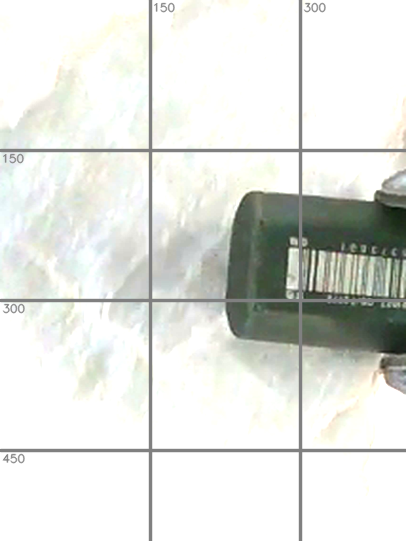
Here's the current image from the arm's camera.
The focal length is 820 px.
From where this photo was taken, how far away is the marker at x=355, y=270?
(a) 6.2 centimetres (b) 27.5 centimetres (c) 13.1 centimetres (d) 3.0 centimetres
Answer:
c
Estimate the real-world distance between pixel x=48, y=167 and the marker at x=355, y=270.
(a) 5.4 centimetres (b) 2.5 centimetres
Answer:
a
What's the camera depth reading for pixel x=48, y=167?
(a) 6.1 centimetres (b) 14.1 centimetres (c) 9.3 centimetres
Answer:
b
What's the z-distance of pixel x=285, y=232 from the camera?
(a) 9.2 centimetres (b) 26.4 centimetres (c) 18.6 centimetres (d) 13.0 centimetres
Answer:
d
